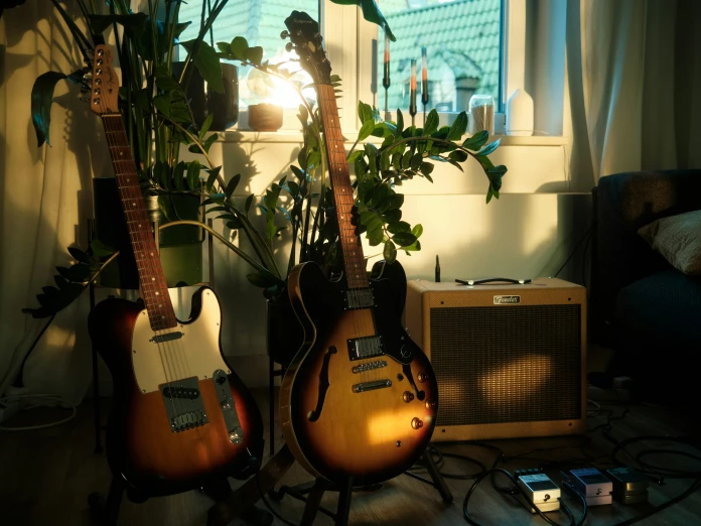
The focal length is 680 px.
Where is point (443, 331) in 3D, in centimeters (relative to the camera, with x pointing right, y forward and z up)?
(23, 171, -17)

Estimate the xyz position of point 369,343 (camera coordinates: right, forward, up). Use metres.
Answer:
(0.04, 1.32, -0.15)

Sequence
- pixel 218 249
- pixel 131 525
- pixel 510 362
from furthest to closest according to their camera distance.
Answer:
1. pixel 218 249
2. pixel 510 362
3. pixel 131 525

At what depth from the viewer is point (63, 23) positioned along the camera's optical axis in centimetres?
195

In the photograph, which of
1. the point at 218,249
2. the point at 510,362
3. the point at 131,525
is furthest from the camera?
the point at 218,249

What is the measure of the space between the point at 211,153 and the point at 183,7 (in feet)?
1.84

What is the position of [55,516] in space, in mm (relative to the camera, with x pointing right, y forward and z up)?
(-583, 1362, -501)

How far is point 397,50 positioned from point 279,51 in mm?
438

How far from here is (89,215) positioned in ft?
6.67

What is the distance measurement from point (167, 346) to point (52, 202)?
895 millimetres

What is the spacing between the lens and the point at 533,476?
1.44m

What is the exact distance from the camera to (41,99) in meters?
1.60

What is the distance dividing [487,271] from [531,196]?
29 centimetres

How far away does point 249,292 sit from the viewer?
84.3 inches

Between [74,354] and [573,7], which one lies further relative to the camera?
[573,7]

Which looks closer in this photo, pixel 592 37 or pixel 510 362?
pixel 510 362

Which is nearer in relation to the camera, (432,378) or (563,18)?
(432,378)

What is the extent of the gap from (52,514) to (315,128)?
1.04 meters

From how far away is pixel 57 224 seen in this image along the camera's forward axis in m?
1.99

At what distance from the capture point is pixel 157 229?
1.45 meters

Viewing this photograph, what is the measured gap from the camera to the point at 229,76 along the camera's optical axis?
2.02m

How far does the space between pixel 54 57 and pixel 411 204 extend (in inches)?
44.6

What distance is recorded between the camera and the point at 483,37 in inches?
99.1
